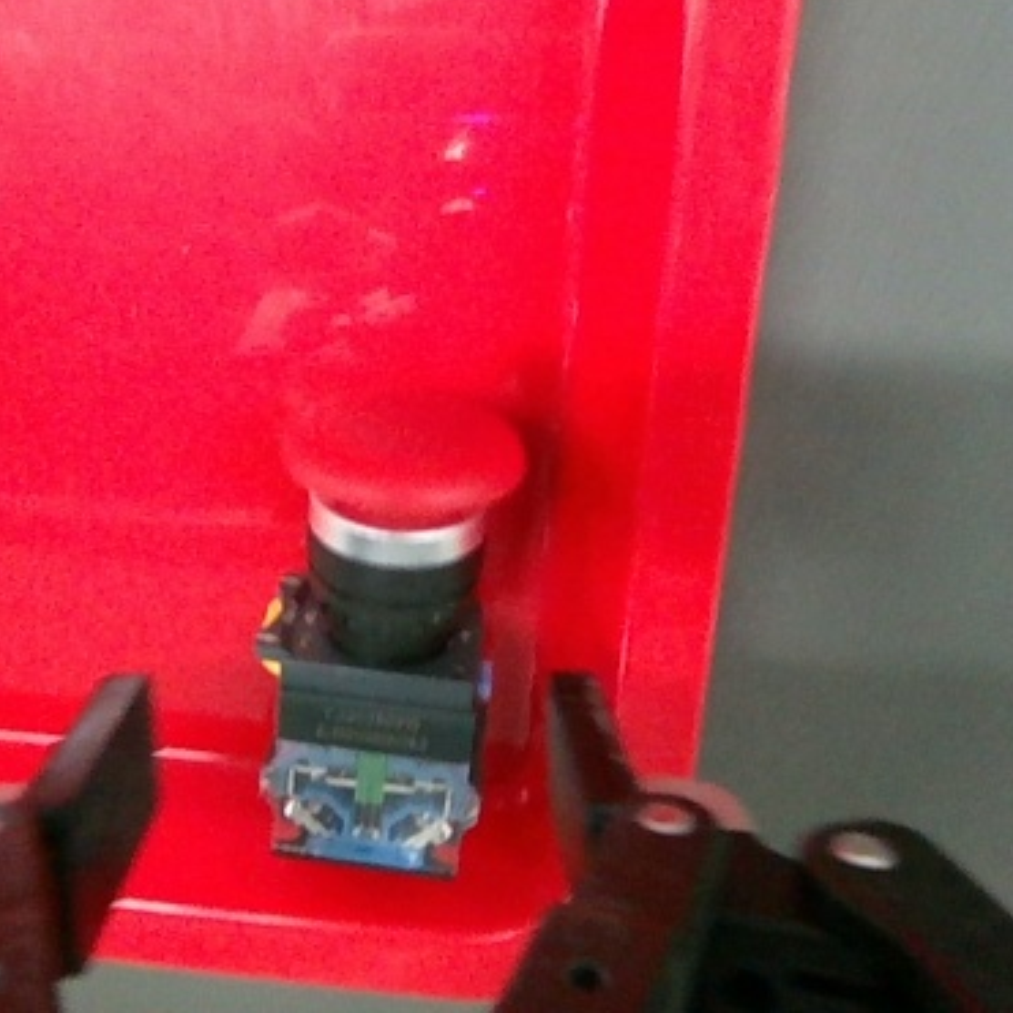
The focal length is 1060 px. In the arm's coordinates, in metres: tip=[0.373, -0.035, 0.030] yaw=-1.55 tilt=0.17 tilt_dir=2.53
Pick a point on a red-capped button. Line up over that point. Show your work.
Red-capped button: at (394, 522)
Going straight down, the gripper lands at: (363, 726)
Error right in the picture: about 0.006 m
Error up in the picture: about 0.036 m
Picture right, in the arm's axes = (cos(yaw), sin(yaw)) = (cos(-1.55), sin(-1.55)) = (0.021, -1.000)
Picture up, in the arm's axes = (-sin(yaw), cos(yaw)) = (1.000, 0.021)
Move = error right * picture right + error up * picture up = 0.006 * (0.021, -1.000) + 0.036 * (1.000, 0.021) = (0.036, -0.005) m
Target = tip + move = (0.373, -0.035) + (0.036, -0.005) = (0.409, -0.040) m
Length of the move = sqrt(0.036^2 + (-0.005)^2) = 0.036 m
Lined up already (within 0.02 m)? 0.036 >= 0.02, so no
